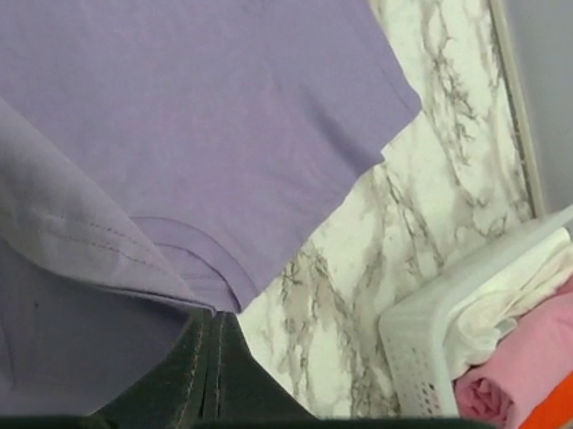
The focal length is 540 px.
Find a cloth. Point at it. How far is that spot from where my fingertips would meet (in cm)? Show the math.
Where the fingertips would meet: at (214, 325), depth ≈ 14.9 cm
Cloth: at (554, 339), depth ≈ 53.3 cm
Forward = object depth − fingertip depth = 53.3 − 14.9 = 38.4 cm
Right of the fingertips ≈ 32.3 cm
Down from the fingertips ≈ 6.6 cm
Distance = √(forward² + right² + down²) = √(38.4² + 32.3² + 6.6²) = 50.6 cm
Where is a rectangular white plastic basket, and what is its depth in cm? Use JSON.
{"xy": [414, 325], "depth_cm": 47.1}
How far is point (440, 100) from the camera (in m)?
0.594
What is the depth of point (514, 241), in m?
0.565
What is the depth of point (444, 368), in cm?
43.9
